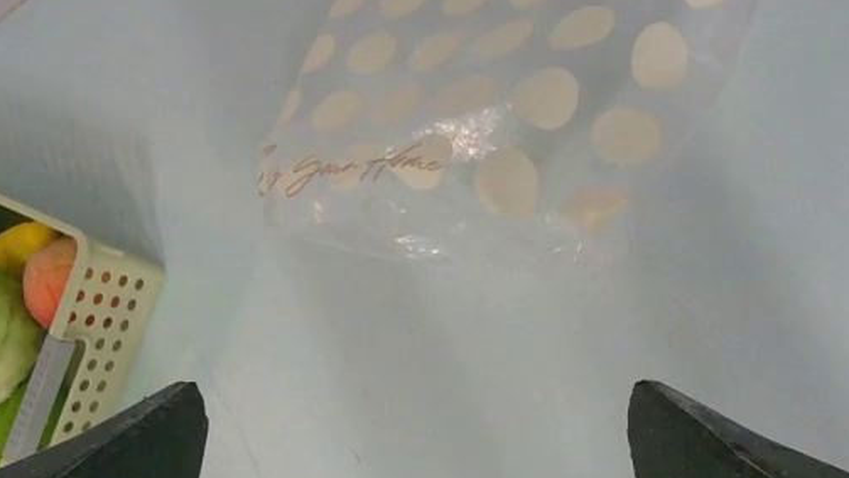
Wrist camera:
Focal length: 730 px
Moving the basket @ (105, 306) the least distance sideways to touch a side border, which border, right or left, would it touch?
left

If the photo were rotated 180 degrees, which side would the basket @ (105, 306) end up on, right or left?
right

